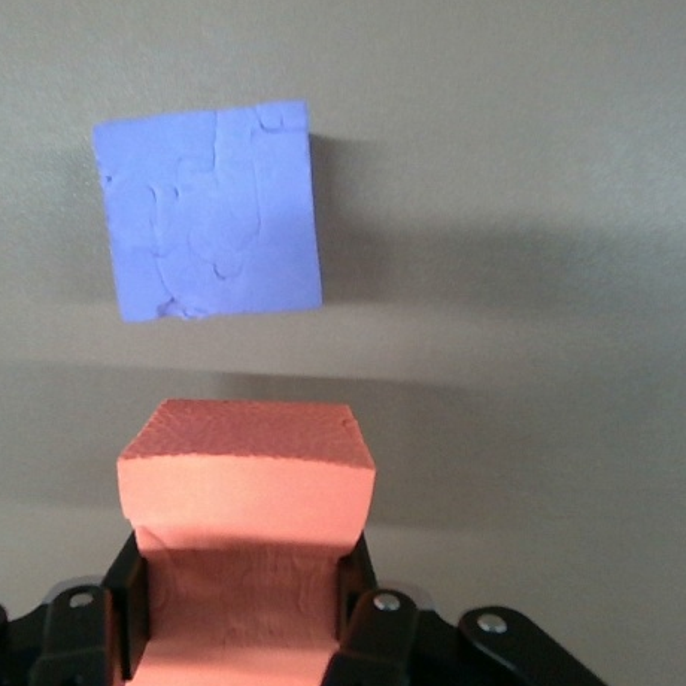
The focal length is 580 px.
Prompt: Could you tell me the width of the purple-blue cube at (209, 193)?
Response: 6.0 cm

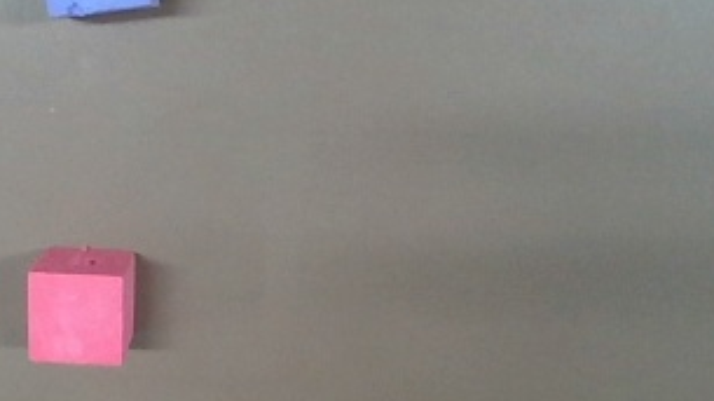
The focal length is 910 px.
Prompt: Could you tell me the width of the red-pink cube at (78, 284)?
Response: 6.5 cm

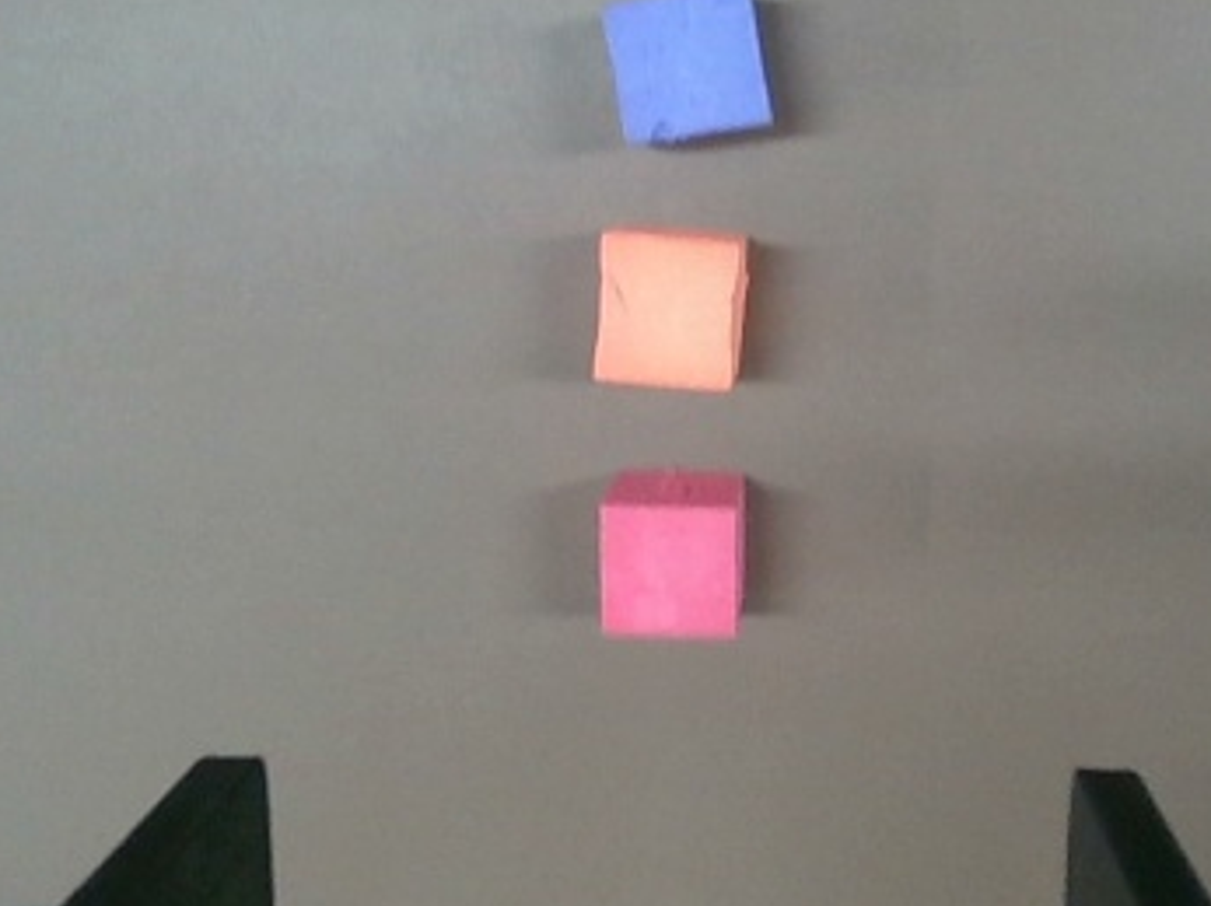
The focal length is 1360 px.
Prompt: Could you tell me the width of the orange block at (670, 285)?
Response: 6.0 cm

